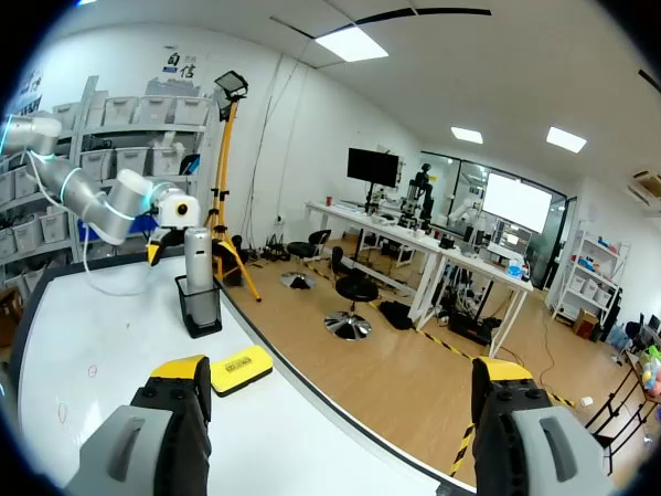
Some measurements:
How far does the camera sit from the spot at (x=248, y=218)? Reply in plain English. The spot at (x=248, y=218) appears at a camera distance of 8.9 feet.
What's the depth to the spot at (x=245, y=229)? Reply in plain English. The distance between the lens and the spot at (x=245, y=229) is 8.9 feet.
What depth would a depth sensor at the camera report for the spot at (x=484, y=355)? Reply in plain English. As far as I can tell, the spot at (x=484, y=355) is 5.0 feet from the camera.
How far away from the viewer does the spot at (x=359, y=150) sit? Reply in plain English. The spot at (x=359, y=150) is at a depth of 8.0 feet.
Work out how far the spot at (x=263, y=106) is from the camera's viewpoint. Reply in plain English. Along the camera's viewing axis, the spot at (x=263, y=106) is 7.6 feet out.
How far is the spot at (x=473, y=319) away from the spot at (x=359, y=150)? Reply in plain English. The spot at (x=359, y=150) lies at a distance from the spot at (x=473, y=319) of about 7.3 feet.
